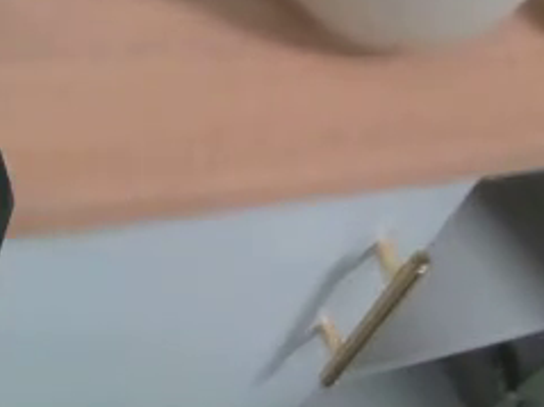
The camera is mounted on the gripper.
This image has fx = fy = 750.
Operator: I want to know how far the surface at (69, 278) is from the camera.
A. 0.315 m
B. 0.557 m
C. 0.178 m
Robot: A. 0.315 m
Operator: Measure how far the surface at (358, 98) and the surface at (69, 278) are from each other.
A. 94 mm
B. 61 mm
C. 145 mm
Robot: C. 145 mm
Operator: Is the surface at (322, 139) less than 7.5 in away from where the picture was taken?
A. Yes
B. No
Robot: B. No
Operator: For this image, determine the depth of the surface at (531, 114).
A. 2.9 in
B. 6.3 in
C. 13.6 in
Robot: C. 13.6 in
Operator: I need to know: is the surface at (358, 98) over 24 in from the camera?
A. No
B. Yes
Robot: A. No
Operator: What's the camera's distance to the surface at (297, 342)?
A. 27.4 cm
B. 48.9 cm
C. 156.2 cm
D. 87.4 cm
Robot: B. 48.9 cm
